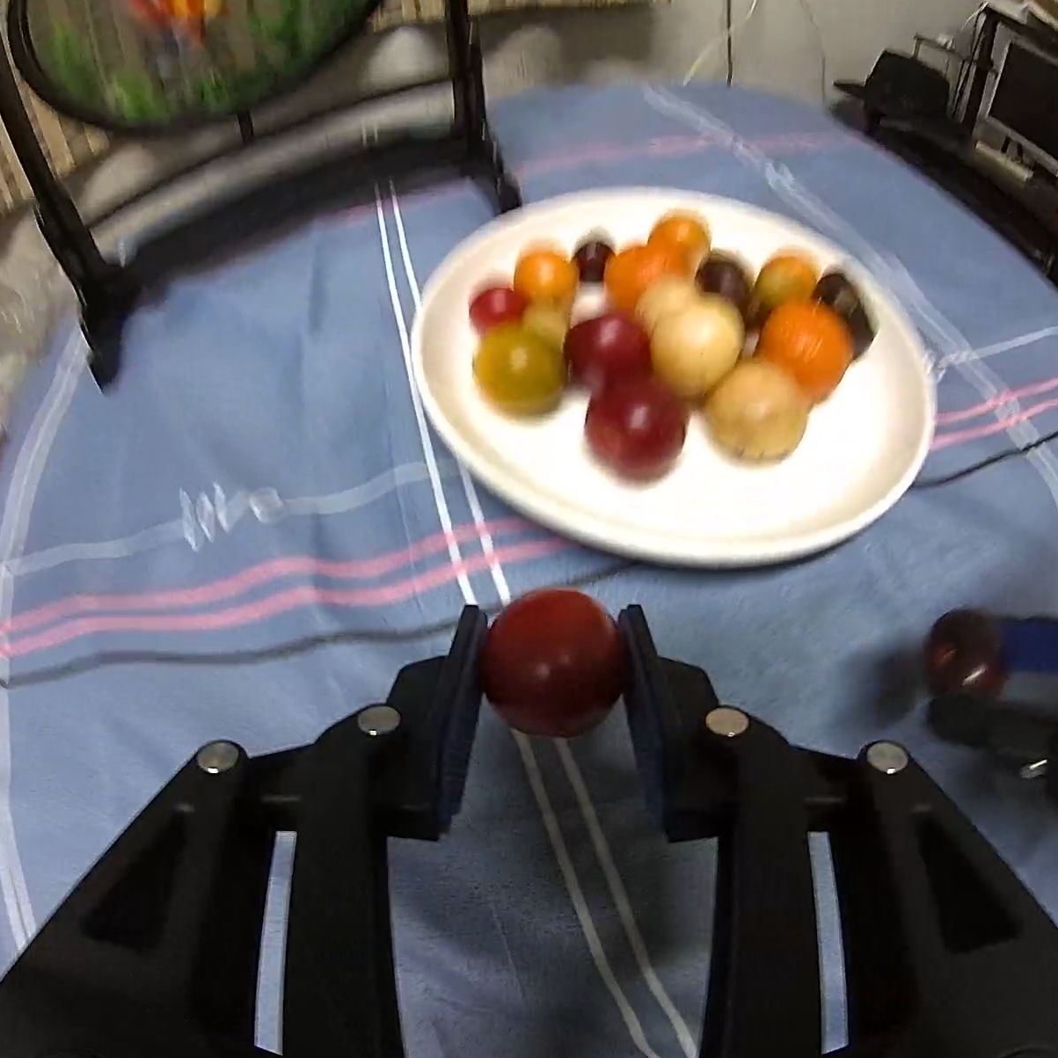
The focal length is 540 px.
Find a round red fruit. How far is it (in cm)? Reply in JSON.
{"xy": [554, 662], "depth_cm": 10.1}
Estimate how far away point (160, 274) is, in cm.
33.3
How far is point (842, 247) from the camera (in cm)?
31.0
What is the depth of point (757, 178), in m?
0.364
